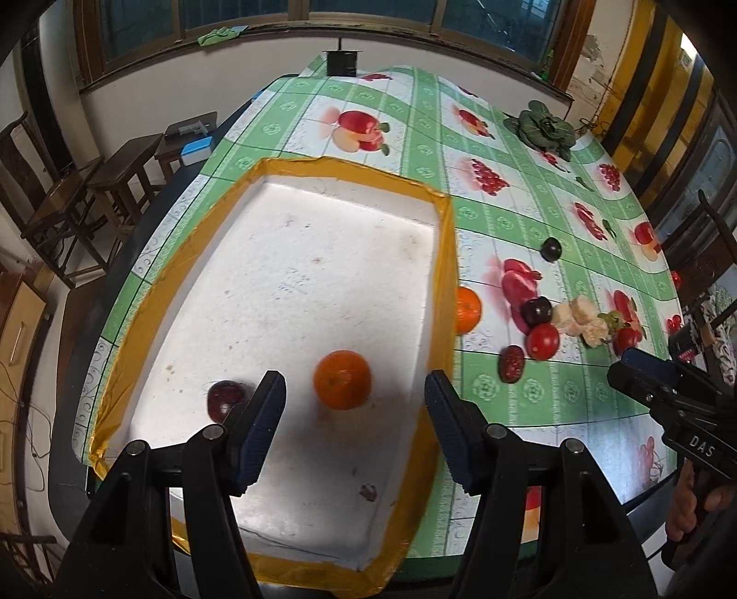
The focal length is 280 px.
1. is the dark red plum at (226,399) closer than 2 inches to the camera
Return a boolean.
False
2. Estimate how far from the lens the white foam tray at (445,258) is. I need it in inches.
~8.1 inches.
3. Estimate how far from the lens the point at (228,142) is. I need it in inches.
~10.6 inches.
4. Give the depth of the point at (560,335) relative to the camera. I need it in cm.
~22.2 centimetres.
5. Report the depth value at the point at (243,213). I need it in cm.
~24.1 centimetres.
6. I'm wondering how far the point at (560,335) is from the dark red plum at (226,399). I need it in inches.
~11.2 inches.
